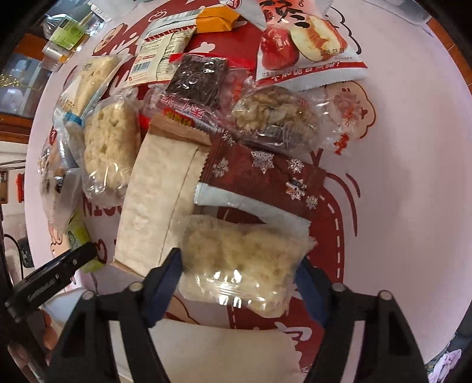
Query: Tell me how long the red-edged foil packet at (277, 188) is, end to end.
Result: 8 centimetres
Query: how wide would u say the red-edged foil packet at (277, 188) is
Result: 4 centimetres
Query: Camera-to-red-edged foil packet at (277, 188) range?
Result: 11 centimetres
